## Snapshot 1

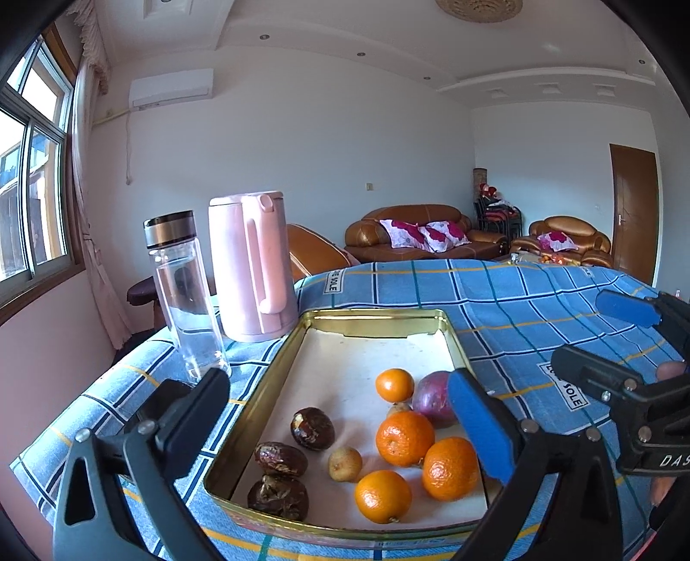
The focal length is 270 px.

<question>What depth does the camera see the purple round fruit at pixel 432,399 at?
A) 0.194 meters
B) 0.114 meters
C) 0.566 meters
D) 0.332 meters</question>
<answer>A)</answer>
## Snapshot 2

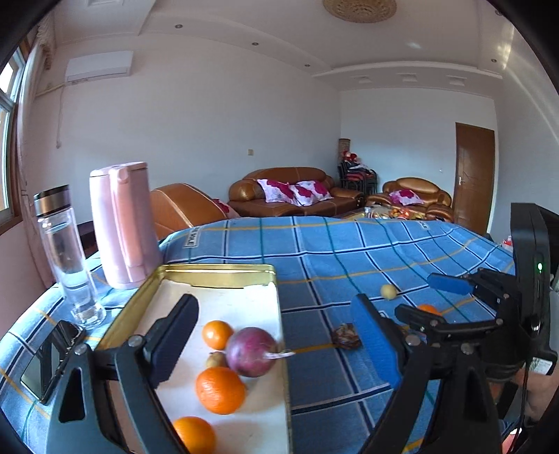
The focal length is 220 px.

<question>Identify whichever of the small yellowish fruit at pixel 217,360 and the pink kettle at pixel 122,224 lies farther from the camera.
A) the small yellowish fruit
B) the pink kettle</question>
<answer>B)</answer>
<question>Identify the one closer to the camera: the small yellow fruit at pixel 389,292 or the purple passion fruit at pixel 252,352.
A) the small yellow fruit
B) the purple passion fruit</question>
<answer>B)</answer>
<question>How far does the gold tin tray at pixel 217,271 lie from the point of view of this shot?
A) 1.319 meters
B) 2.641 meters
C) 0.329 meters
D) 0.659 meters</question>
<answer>C)</answer>
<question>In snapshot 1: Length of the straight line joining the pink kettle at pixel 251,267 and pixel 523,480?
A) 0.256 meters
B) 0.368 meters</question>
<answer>B)</answer>
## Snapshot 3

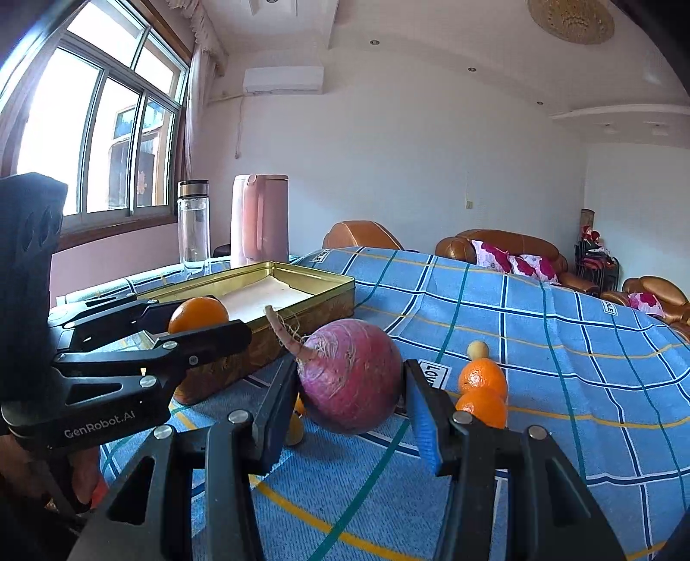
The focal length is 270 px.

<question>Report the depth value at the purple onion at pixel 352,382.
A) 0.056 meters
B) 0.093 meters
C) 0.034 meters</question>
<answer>B)</answer>
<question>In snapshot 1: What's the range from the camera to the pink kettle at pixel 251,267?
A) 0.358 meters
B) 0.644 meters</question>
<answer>A)</answer>
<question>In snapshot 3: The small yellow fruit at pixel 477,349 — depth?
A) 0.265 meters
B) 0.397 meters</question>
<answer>A)</answer>
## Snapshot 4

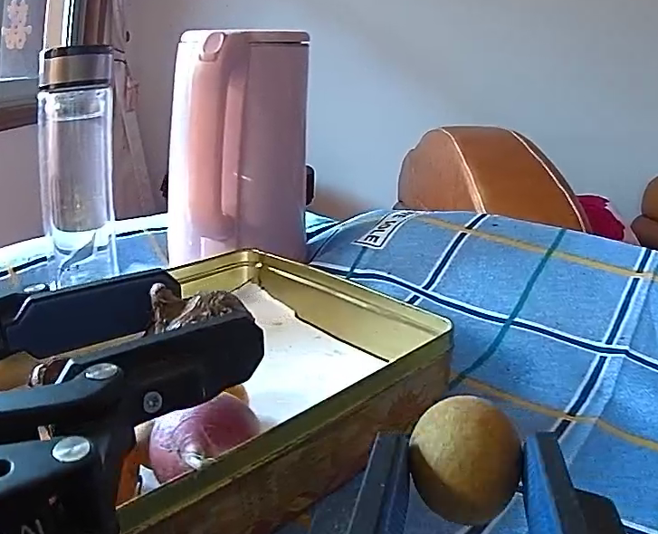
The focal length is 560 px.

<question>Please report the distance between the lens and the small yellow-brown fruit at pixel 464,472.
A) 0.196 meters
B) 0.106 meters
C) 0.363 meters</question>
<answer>B)</answer>
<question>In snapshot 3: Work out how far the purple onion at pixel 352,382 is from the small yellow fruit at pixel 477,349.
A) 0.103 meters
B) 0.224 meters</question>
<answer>B)</answer>
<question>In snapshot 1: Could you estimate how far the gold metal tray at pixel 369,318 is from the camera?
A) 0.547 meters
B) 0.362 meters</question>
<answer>B)</answer>
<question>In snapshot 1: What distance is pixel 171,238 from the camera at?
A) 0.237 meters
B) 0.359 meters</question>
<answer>A)</answer>
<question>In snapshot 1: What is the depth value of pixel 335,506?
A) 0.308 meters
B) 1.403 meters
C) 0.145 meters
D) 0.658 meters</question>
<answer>C)</answer>
